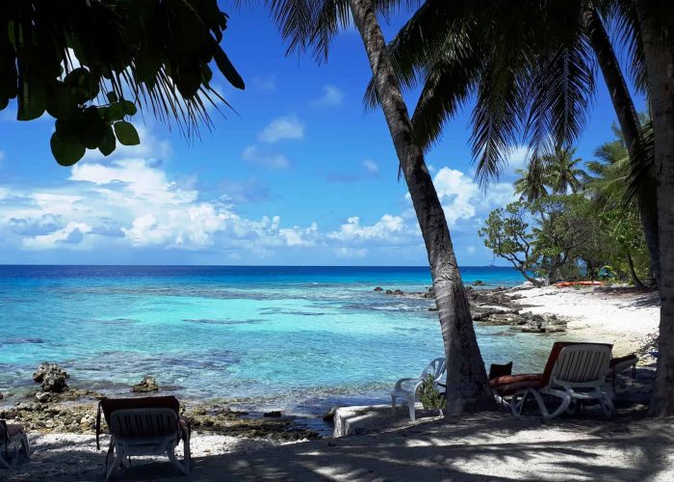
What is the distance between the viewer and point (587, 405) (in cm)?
727

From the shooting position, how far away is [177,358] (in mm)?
17219

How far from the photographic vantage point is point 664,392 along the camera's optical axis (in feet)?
18.2

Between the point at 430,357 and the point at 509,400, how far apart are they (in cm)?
983

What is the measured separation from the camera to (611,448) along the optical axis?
468 cm

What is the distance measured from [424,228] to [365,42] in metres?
2.50

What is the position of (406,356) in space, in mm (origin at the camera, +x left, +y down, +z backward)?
(-1914, 3155, -17297)

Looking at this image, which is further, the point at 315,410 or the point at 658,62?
the point at 315,410

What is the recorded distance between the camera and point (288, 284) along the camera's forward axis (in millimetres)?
73688

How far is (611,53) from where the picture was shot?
866 centimetres

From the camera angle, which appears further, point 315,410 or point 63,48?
point 315,410

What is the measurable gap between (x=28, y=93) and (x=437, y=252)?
5330 millimetres

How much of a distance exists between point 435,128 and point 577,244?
30.6 metres

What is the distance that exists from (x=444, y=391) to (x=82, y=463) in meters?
4.32

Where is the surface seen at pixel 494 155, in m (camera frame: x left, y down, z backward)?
(-2.70, -1.46, -10.84)

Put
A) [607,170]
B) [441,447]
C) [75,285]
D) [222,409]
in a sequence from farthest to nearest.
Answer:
[75,285] > [607,170] > [222,409] > [441,447]

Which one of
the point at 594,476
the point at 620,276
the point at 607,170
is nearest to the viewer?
the point at 594,476

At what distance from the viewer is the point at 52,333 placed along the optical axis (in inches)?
950

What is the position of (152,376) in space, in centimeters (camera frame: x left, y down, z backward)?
(405, 297, -1386)

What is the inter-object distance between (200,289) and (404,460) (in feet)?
193

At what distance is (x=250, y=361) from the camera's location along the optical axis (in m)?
16.8

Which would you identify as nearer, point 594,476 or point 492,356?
point 594,476

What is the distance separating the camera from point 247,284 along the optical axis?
243 feet
